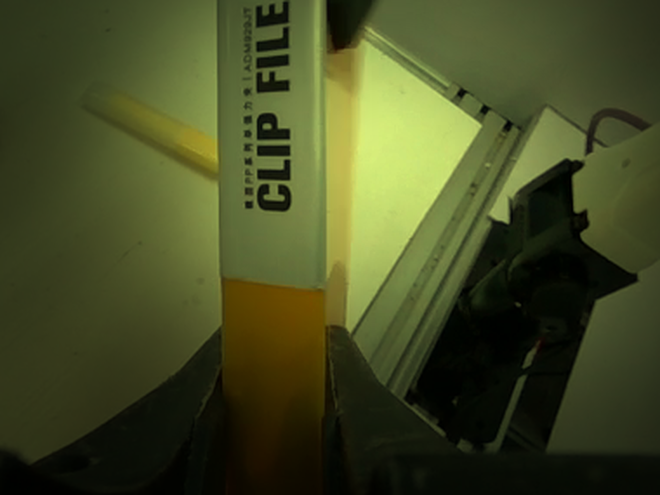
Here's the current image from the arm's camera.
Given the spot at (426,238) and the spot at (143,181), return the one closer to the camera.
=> the spot at (143,181)
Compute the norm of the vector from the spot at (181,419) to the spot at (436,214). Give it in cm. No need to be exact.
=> about 51 cm
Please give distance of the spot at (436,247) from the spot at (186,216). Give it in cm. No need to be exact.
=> about 21 cm
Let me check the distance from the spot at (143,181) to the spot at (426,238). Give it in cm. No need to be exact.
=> about 23 cm
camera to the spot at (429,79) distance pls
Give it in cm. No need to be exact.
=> about 71 cm
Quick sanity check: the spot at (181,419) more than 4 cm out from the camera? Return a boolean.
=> true
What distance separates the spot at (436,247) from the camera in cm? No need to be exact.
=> about 57 cm
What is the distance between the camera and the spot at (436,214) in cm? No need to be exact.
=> about 59 cm
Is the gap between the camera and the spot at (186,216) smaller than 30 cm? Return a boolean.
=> false
